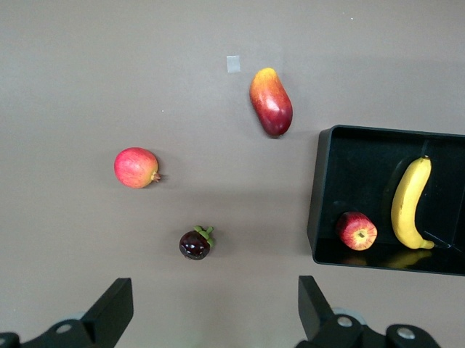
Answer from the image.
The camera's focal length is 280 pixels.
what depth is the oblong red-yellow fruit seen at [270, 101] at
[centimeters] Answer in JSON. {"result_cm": 48.4}
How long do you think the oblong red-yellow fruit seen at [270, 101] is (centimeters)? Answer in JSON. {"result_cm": 11.3}
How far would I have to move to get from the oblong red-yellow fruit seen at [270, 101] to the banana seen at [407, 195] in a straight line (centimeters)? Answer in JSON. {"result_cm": 31.5}
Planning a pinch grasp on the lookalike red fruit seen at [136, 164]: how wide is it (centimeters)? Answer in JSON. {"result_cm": 7.7}
